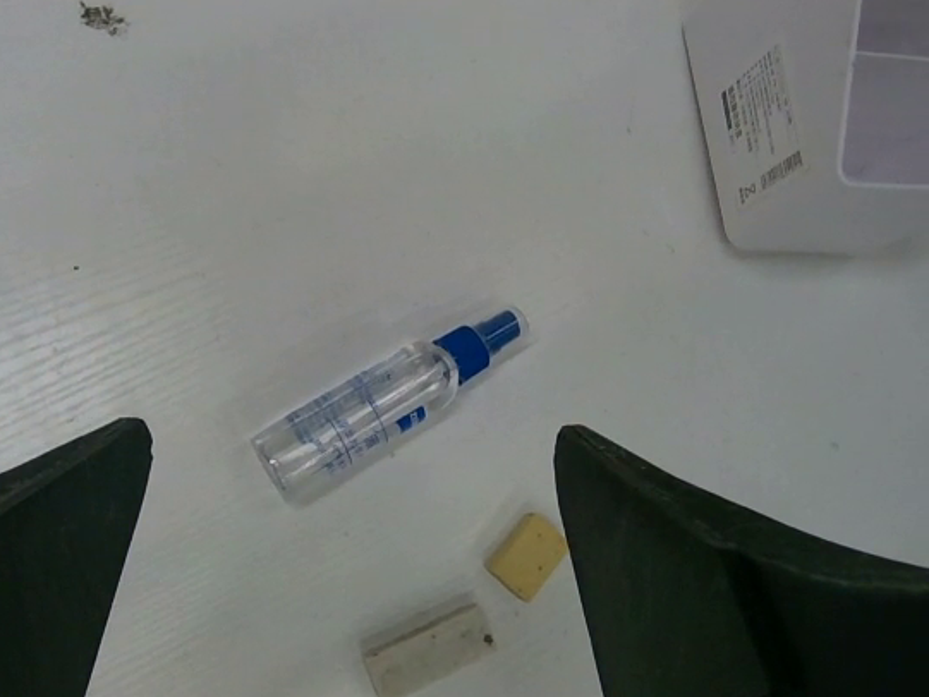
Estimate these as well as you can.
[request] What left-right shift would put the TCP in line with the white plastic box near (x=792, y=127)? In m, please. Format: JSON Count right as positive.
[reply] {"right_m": 0.191}
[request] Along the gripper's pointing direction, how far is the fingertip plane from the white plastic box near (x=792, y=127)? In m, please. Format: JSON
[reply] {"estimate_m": 0.187}
